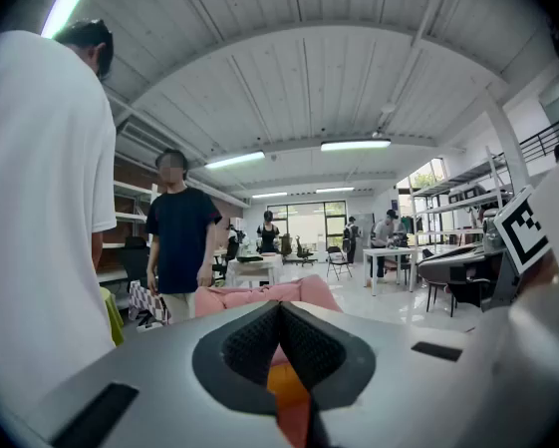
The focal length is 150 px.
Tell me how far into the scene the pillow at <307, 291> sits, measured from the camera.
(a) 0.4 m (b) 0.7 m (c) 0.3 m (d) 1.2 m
b
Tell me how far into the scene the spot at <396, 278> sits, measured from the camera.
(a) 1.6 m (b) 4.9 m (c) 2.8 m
c
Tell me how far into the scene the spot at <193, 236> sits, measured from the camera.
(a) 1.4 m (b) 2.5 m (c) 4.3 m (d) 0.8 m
d
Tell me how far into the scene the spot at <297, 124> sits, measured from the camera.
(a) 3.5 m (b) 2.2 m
b
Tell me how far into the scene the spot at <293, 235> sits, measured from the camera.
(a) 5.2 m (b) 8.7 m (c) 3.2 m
a
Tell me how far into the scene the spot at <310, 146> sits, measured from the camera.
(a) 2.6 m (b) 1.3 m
a
